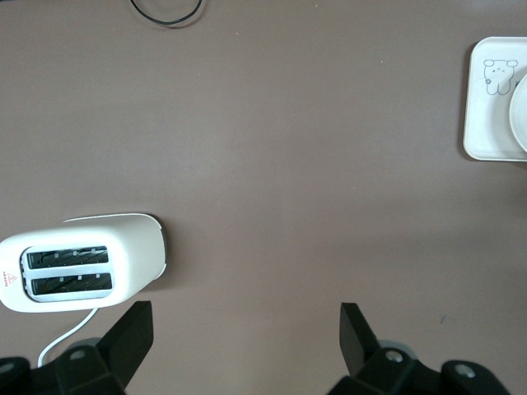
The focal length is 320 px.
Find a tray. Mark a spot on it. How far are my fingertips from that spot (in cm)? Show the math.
Where the fingertips would meet: at (246, 321), depth: about 16.4 cm
Tray: at (498, 59), depth: about 57.8 cm
Forward = object depth - fingertip depth = 57.8 - 16.4 = 41.4 cm
Right of the fingertips: about 43.5 cm
Down from the fingertips: about -32.1 cm
Straight-line distance = sqrt(forward^2 + right^2 + down^2) = sqrt(41.4^2 + 43.5^2 + (-32.1)^2) = 68.1 cm
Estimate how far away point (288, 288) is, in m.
0.630
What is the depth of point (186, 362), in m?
0.650
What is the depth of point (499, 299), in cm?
61.6
